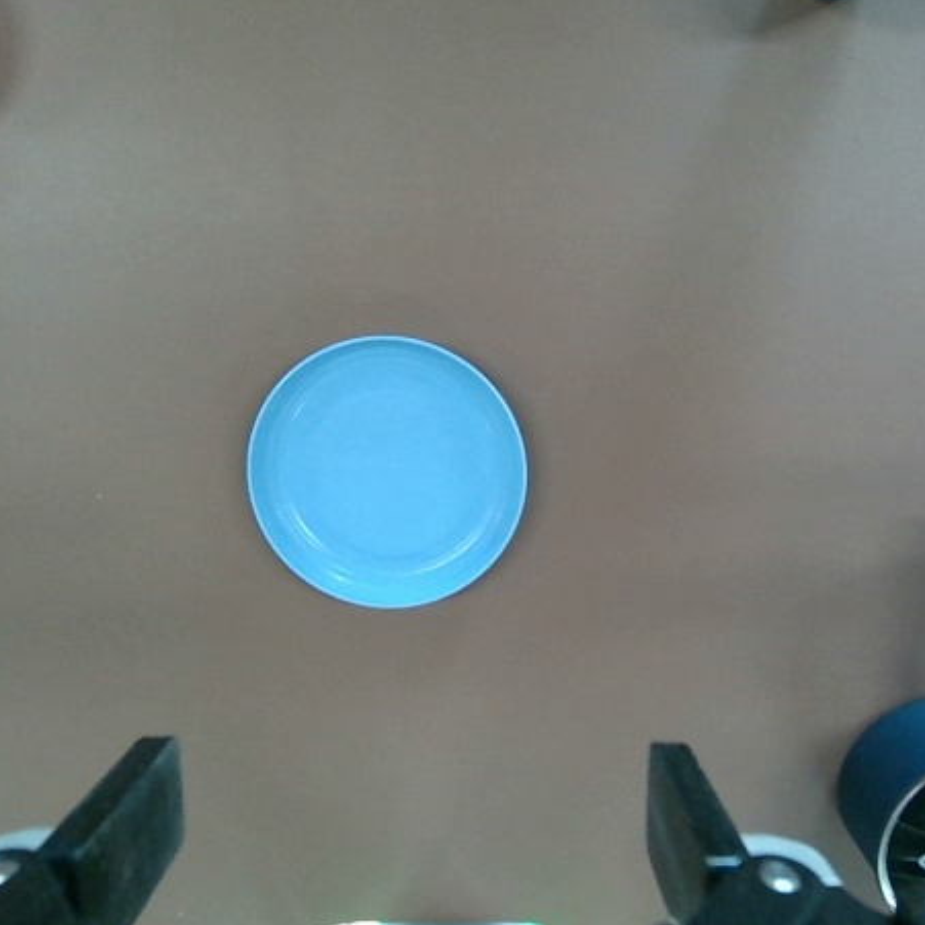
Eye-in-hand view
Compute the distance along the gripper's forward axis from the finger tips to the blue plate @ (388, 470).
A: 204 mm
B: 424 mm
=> B
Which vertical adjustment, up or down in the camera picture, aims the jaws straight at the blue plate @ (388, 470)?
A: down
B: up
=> B
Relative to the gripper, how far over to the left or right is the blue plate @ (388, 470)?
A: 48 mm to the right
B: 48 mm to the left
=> B
